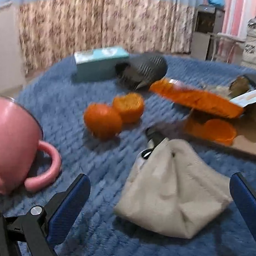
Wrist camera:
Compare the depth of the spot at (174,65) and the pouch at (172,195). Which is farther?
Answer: the spot at (174,65)
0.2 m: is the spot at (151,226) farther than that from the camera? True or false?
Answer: false
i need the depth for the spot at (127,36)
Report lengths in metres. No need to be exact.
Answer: 2.32 m
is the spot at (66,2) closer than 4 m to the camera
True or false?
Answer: true
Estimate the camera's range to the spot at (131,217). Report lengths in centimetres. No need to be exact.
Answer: 11 cm
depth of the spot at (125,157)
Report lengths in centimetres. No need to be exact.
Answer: 17 cm
